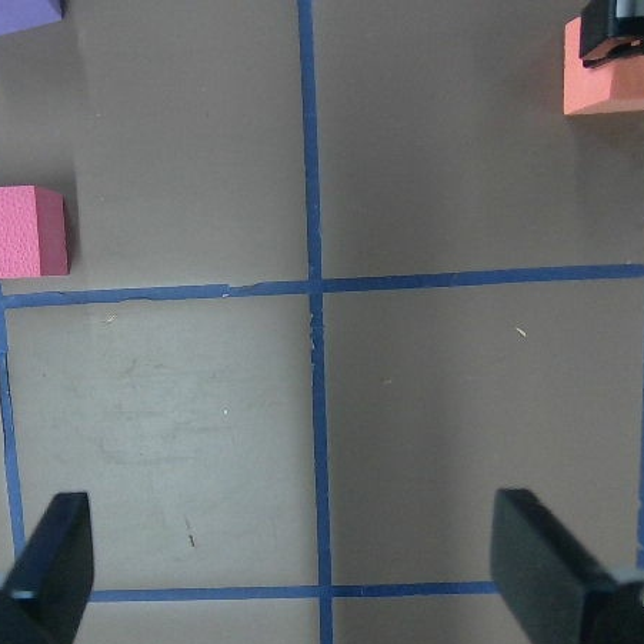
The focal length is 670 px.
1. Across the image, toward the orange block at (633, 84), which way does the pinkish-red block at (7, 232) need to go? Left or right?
right
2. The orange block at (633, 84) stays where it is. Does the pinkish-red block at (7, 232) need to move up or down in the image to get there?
up
